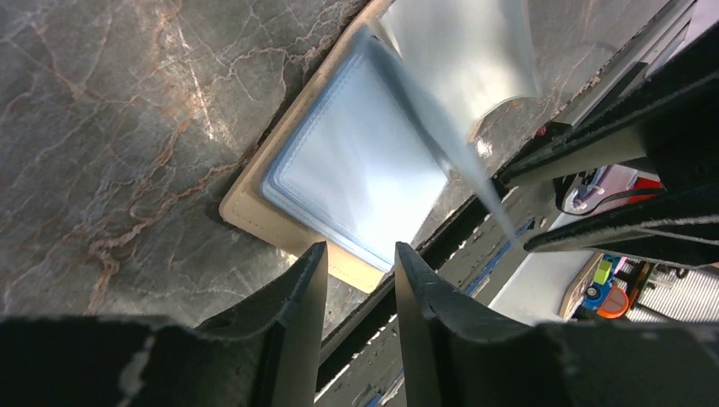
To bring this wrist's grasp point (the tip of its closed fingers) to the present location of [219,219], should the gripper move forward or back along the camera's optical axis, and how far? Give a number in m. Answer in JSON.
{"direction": "back", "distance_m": 0.026}

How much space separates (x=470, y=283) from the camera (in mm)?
298

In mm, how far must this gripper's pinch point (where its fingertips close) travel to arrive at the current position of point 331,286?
38

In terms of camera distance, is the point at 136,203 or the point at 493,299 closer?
the point at 136,203

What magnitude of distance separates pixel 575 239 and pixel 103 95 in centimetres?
16.0

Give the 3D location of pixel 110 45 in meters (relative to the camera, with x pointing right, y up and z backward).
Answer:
(-0.060, 0.038, -0.086)

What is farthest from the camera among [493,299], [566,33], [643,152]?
[493,299]

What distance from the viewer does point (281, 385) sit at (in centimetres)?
6.3

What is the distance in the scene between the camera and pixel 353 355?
0.22m

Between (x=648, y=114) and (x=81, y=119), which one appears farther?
(x=648, y=114)

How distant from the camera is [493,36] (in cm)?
18.4

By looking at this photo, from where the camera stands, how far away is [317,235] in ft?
0.49

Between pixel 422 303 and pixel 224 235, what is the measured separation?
7.6 centimetres

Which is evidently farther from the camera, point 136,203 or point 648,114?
point 648,114

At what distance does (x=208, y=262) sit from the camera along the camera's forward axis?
0.13 m

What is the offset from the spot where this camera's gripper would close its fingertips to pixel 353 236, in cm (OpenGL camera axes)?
(-0.3, 0.5, -1.3)

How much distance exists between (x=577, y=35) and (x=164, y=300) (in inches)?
12.24

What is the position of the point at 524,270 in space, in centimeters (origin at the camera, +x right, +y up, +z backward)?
(17.1, -7.1, -39.5)

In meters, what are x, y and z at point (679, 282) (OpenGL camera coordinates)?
(3.286, -0.812, -3.806)

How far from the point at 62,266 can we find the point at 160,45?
6.4cm

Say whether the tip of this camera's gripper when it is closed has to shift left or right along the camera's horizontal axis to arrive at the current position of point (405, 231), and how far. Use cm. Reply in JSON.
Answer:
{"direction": "right", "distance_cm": 2.3}

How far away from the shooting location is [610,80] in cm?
36.7

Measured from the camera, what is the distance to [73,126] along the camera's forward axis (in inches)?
3.42

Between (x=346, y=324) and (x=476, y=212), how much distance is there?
0.13 meters

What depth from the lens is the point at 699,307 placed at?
3.65 metres

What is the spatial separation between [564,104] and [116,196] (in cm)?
32.0

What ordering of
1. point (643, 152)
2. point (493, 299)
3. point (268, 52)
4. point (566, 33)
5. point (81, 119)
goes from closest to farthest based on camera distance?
point (81, 119) → point (268, 52) → point (643, 152) → point (566, 33) → point (493, 299)
